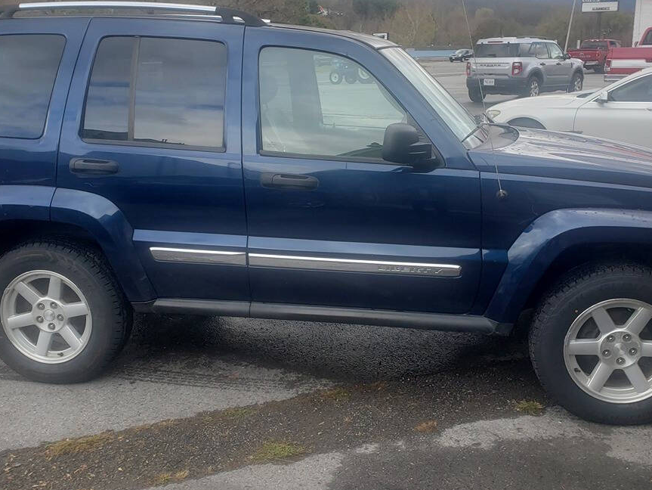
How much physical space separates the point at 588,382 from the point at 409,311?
969 millimetres

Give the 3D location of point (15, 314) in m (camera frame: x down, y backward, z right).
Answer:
(0.39, -4.47, -1.77)

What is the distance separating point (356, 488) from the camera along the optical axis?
3.45m

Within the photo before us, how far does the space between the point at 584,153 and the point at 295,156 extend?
1.57 metres

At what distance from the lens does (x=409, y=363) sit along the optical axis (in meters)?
4.84

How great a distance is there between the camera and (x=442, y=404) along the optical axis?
13.9ft

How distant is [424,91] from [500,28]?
24266mm

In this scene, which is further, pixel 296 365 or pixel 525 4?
pixel 525 4

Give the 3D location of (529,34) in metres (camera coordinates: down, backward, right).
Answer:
(-10.79, -39.90, 10.46)

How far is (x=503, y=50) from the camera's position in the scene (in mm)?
22338

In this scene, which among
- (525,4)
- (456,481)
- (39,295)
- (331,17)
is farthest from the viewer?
(525,4)

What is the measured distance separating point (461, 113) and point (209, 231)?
68.2 inches

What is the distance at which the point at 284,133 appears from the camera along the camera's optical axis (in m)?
4.13

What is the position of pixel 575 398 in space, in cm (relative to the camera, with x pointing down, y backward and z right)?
(78, -402, 127)

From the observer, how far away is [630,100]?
10.5 meters

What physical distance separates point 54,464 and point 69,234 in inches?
51.8

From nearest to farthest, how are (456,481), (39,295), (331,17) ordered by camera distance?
(456,481)
(39,295)
(331,17)

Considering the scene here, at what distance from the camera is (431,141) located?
3.98 meters

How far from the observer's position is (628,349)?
13.1ft

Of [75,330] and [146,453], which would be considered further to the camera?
[75,330]

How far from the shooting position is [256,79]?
163 inches

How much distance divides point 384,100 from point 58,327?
222 cm

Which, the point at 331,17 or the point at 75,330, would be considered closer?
the point at 75,330
